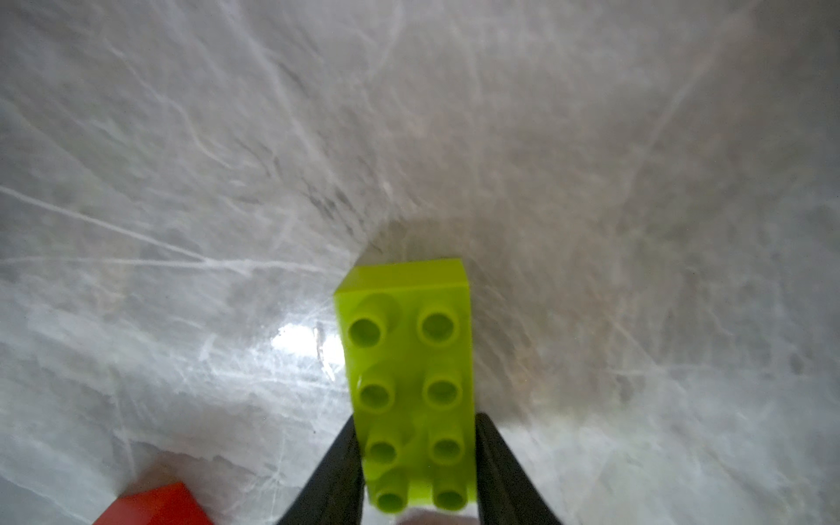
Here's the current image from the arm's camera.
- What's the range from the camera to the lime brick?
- approx. 77 mm
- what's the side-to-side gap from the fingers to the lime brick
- 1 mm right
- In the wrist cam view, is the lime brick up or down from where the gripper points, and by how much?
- 20 mm up
